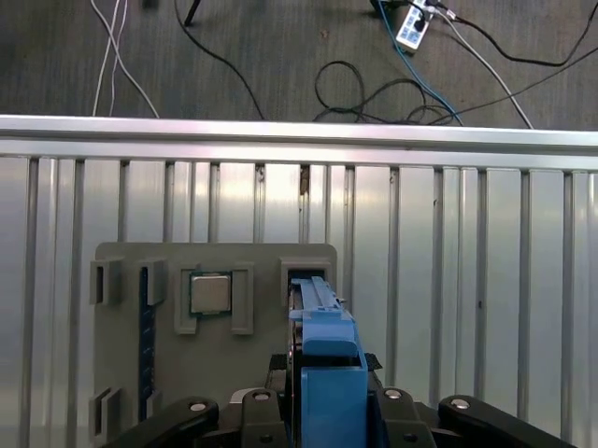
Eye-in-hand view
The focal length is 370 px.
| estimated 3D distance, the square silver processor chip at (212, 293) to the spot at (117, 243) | 9 cm |
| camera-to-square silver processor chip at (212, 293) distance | 31 cm |
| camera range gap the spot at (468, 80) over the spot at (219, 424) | 109 cm |
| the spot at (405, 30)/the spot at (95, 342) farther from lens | the spot at (405, 30) |
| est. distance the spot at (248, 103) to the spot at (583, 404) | 110 cm |
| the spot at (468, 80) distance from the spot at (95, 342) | 128 cm |
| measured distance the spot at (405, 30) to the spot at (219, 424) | 132 cm |
